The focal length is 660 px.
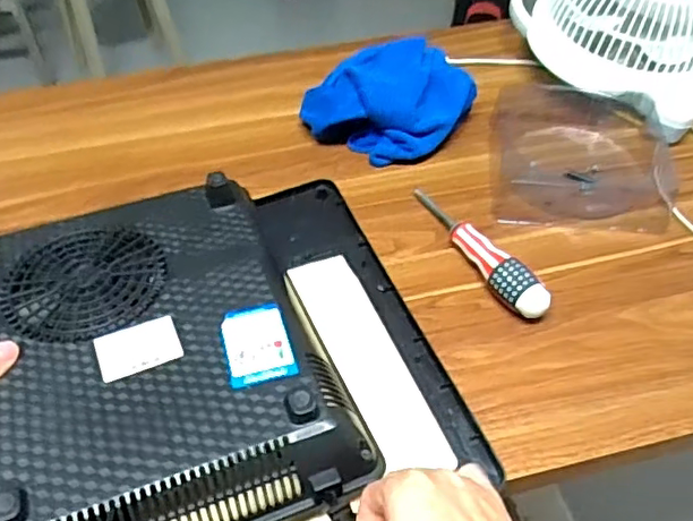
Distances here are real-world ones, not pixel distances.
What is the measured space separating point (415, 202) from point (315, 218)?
0.338 feet

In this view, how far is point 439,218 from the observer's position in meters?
0.654

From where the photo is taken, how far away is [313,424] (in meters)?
0.425

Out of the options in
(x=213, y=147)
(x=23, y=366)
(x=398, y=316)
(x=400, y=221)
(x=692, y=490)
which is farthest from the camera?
(x=692, y=490)

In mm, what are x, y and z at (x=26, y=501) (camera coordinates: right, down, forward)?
(-185, 139, 382)

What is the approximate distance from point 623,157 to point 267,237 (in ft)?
1.289

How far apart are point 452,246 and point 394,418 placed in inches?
7.55

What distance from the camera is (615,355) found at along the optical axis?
55.1 centimetres

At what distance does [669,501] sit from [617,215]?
927 millimetres

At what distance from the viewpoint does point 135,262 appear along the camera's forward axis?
53.4 centimetres

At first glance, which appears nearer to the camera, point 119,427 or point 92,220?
point 119,427

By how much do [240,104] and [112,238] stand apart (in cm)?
28.1

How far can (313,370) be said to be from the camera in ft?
1.507

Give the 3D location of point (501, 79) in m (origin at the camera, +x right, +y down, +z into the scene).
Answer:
(0.189, -0.221, 0.808)

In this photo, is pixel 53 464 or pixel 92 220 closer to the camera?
pixel 53 464

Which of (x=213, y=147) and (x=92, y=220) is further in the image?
(x=213, y=147)

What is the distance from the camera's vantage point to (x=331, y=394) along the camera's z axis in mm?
453

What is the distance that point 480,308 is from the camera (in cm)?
58.4

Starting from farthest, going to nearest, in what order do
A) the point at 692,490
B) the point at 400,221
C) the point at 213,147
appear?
the point at 692,490
the point at 213,147
the point at 400,221

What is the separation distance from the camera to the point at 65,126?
2.500ft

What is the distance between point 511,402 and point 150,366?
27.6 centimetres

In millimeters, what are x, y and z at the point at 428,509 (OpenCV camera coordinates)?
(44, 132, 351)

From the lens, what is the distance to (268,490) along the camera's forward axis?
42.0 cm
